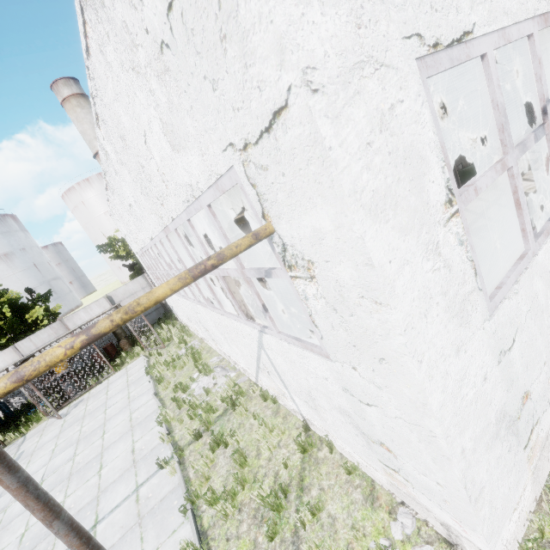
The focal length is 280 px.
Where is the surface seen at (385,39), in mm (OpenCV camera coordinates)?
(787, -1676, 1961)

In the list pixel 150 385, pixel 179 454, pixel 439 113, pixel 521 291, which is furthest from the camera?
pixel 439 113

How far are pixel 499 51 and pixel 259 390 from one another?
88.9 feet

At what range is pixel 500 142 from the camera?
304 cm

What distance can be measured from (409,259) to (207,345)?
11915mm

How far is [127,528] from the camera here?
19.4ft

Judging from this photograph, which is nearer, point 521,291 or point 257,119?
point 257,119

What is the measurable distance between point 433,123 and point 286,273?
1.90 m

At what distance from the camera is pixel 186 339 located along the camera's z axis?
46.1 ft

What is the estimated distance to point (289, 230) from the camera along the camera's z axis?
2.53m

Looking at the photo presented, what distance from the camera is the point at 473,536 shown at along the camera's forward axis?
2.95 meters

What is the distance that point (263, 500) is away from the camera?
471cm

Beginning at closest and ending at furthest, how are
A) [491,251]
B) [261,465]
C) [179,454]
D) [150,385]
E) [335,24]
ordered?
1. [335,24]
2. [261,465]
3. [179,454]
4. [491,251]
5. [150,385]

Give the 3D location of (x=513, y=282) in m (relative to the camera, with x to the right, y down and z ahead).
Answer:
(2.70, 0.08, 3.12)

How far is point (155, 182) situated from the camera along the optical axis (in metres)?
5.13

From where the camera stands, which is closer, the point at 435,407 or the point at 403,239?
the point at 403,239

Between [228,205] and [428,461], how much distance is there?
59.2 feet

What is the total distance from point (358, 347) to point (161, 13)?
3384 mm

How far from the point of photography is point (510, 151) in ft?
9.99

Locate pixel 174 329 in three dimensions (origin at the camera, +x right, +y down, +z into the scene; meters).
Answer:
(-6.39, 3.49, 17.56)

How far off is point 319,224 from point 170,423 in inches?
353

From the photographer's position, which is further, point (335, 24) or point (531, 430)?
point (531, 430)

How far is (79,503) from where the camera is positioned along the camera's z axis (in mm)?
7301
